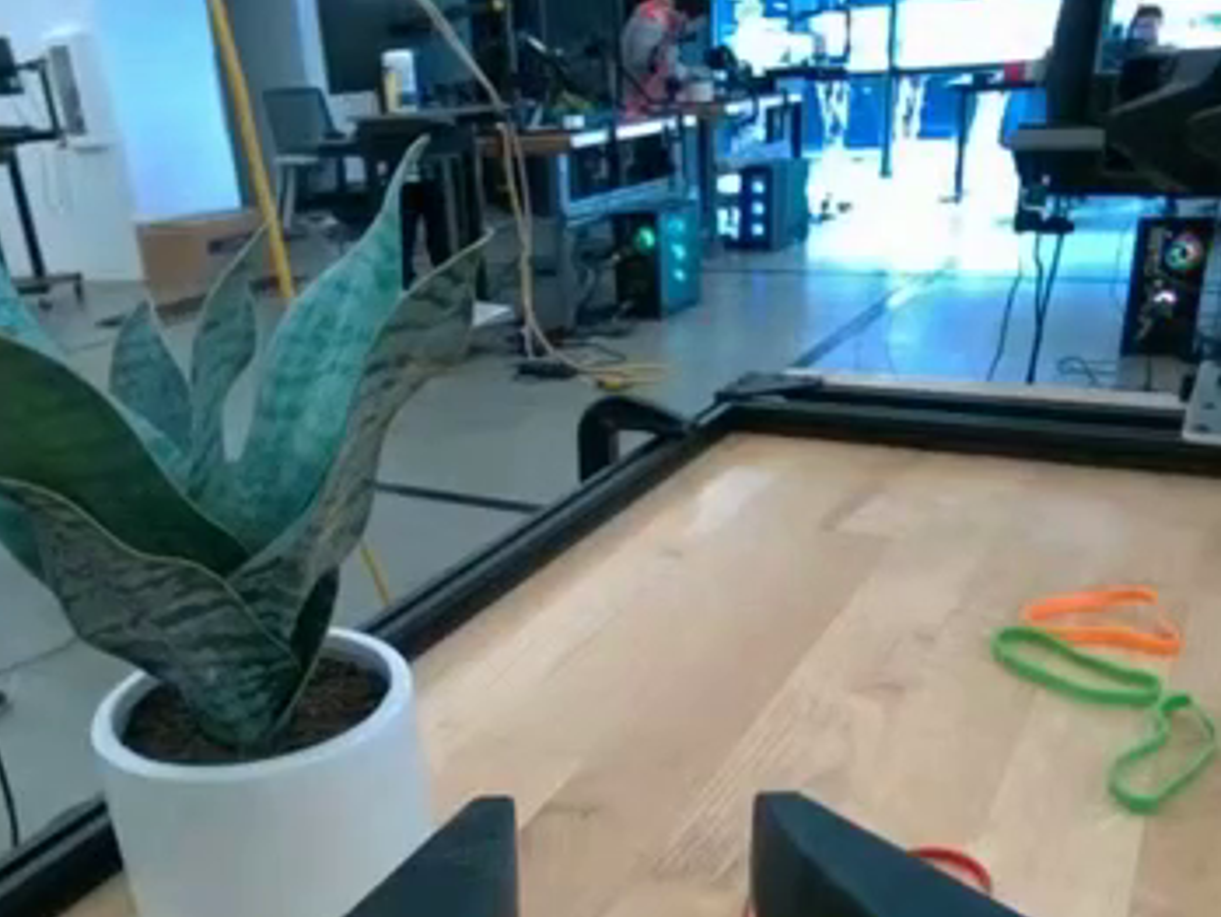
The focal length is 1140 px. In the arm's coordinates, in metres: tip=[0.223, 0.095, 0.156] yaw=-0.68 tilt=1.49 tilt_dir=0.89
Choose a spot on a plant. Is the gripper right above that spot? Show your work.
Plant: pixel (183, 537)
Spot straight below the gripper: below the image
Gap right in the image ≈ -0.097 m
Gap up in the image ≈ 0.175 m
Image right, in the arm's axes = (cos(yaw), sin(yaw)) = (cos(-0.68), sin(-0.68)) = (0.778, -0.629)
Image up, in the arm's axes = (-sin(yaw), cos(yaw)) = (0.629, 0.778)
Move = gap right * image right + gap up * image up = -0.097 * (0.778, -0.629) + 0.175 * (0.629, 0.778) = (0.035, 0.197) m
Goal = tip + move = (0.223, 0.095) + (0.035, 0.197) = (0.258, 0.292) m
Length of the move = sqrt(0.035^2 + 0.197^2) = 0.200 m
Lined up (within 0.02 m)? 0.200 >= 0.02, so no
